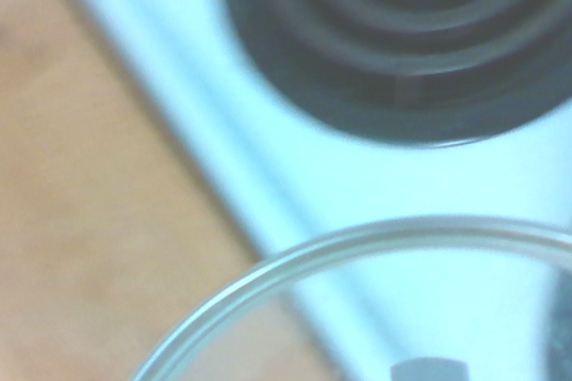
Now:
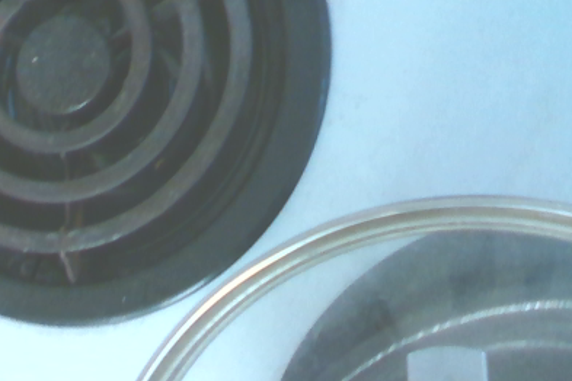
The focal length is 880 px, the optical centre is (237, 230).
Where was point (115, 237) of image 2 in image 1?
[459, 68]
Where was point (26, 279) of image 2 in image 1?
[360, 97]
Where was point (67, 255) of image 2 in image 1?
[404, 78]
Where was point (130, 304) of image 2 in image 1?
[457, 132]
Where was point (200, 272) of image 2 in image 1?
[530, 112]
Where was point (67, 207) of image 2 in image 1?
[414, 37]
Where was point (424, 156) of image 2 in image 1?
out of view
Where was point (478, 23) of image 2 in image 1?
out of view
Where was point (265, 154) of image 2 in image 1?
out of view
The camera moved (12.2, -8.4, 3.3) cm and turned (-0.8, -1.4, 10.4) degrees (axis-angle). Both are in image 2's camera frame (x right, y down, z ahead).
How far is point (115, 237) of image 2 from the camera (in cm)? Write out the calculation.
Match in image 1: (459, 68)
Lens distortion: small
With the camera's turn undone = (459, 68) rotated by (0.8, 1.4, -10.4) degrees = (448, 15)
Parallax in x = 448 − 115 = 333 px
Pixels from centre = 448 − 237 = 211 px
Depth = (focal length × move right − pixels from centre × move ahead) / parallax = (880 × 12.2 − 211 × 3.3) / 333 = (10736 − 696.3) / 333 = 10039.7 / 333 = 30.1 cm
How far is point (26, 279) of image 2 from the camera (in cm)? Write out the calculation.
Match in image 1: (360, 97)
Lens distortion: small
With the camera's turn undone = (360, 97) rotated by (0.8, 1.4, -10.4) degrees = (355, 62)
Parallax in x = 355 − 26 = 329 px
Pixels from centre = 355 − 237 = 118 px
Depth = (focal length × move right − pixels from centre × move ahead) / parallax = (880 × 12.2 − 118 × 3.3) / 329 = (10736 − 389.4) / 329 = 10346.6 / 329 = 31.4 cm
